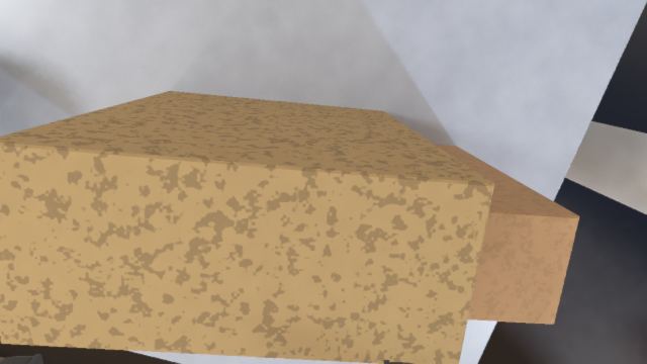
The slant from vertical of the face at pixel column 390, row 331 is 90°.
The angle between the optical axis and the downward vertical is 15°.
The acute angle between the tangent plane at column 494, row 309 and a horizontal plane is 0°.
